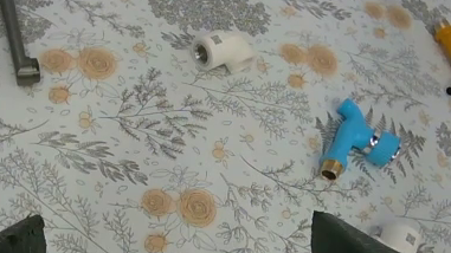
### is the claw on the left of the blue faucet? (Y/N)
Y

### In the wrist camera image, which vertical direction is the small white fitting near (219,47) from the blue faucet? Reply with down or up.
Up

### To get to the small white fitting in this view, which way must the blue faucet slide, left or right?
Left

